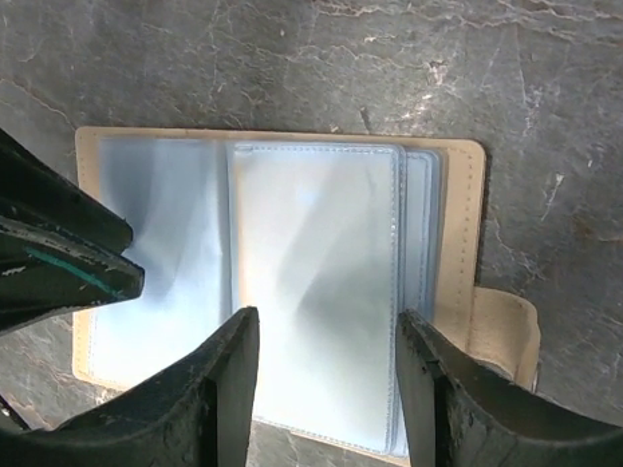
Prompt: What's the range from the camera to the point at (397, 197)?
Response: Roughly 15.0 centimeters

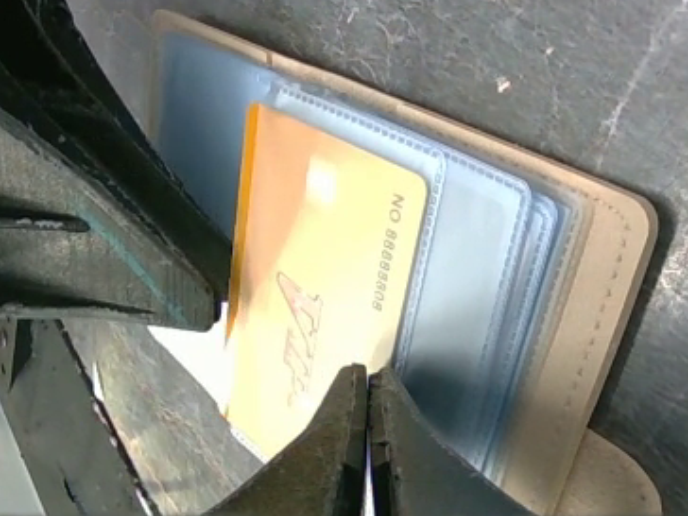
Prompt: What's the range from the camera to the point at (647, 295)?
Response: Roughly 11.3 centimeters

